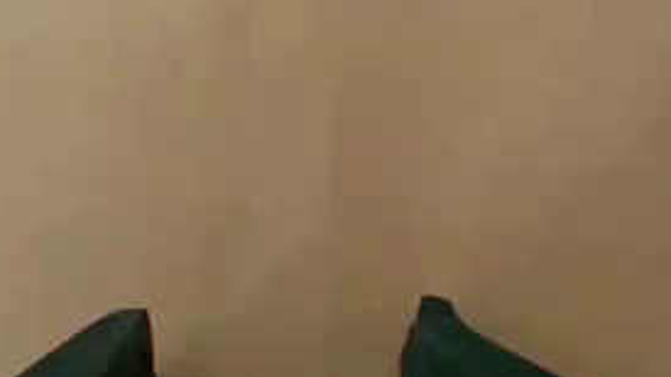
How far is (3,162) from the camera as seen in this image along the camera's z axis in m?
0.12

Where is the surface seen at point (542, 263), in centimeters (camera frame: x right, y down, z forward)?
(2.9, 1.1, 12.2)

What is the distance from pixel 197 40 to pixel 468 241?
5.4cm

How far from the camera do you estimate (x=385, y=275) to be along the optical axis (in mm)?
121

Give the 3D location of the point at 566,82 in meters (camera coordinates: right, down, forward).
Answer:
(0.034, -0.016, 0.130)

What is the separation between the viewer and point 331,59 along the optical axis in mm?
131

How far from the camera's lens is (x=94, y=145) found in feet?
0.41

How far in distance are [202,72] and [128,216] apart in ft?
0.09

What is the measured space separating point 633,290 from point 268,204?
0.05m

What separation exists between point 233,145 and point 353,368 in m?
0.04

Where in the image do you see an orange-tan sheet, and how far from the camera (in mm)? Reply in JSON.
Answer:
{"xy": [135, 108], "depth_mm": 127}

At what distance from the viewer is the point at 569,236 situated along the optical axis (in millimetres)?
123

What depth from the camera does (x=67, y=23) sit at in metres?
0.13

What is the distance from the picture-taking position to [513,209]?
124 millimetres

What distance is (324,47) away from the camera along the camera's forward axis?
131mm
